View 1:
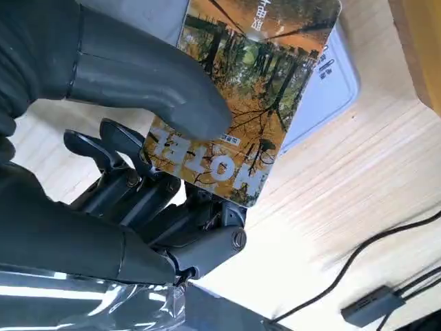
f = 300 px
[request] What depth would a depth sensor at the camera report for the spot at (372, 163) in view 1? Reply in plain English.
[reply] It's 23.8cm away.
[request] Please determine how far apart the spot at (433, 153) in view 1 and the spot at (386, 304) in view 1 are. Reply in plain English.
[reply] roughly 25.3cm
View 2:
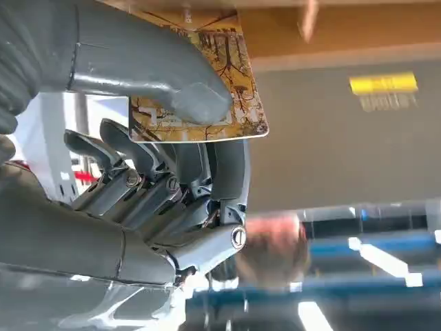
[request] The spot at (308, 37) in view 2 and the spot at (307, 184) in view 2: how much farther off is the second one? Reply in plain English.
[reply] 12.7cm, approximately.
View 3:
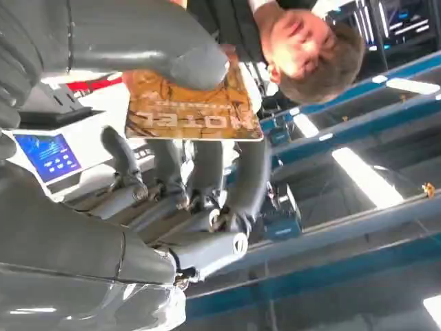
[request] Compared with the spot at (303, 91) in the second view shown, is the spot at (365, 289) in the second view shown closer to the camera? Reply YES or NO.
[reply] NO.
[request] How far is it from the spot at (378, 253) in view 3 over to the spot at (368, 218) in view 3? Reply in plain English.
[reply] Roughly 38.2cm in a straight line.
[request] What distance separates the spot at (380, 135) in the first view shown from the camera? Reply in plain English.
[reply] 22.1cm.
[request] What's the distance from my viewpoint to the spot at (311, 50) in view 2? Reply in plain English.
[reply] It's 17.4cm away.
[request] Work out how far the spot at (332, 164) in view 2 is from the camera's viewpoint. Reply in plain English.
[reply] Roughly 30.8cm.
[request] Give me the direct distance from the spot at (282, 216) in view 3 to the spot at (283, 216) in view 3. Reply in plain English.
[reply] About 1.1cm.
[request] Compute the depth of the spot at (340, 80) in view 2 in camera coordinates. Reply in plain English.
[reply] Approximately 34.9cm.
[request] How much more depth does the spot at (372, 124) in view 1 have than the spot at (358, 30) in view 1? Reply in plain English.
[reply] The spot at (372, 124) in view 1 is 4.3cm farther back.
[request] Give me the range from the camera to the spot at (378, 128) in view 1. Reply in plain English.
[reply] Roughly 21.7cm from the viewpoint.
